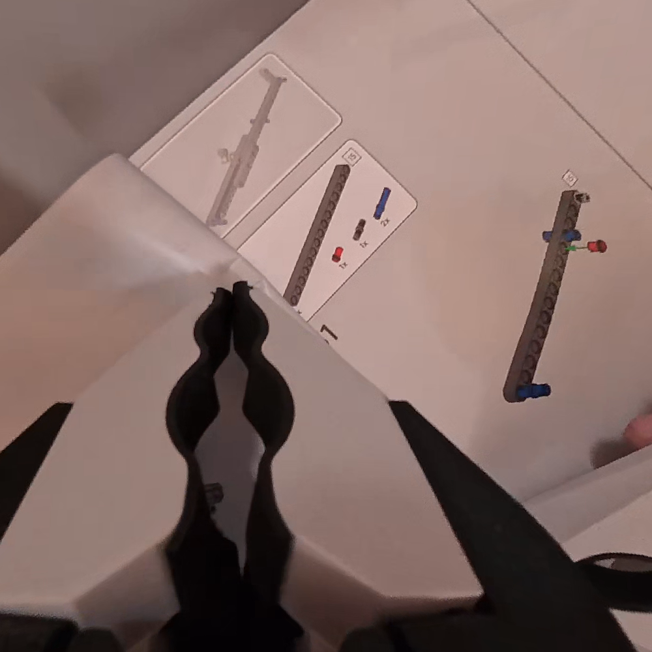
- depth from camera for the spot at pixel (438, 231)
A rough figure will do. Tell me briefly.
- 18 cm, roughly.
- If I'm looking through this camera, how far away is the spot at pixel (508, 572)? A rough figure will do. Tell me briefly.
- I'd estimate 7 cm.
- 30 cm — is the page seen at (140, 201) closer than that to the camera? Write 1 for yes and 0 for no.
- 1
- Which lies at a shorter distance from the camera: the open instruction booklet seen at (493, 113) or the spot at pixel (502, 538)? Tell me briefly.
- The spot at pixel (502, 538) is nearer the lens.
- Hey, which is nearer the camera, the spot at pixel (195, 628) or the spot at pixel (297, 310)? Tell me briefly.
- Looks like the spot at pixel (195, 628).
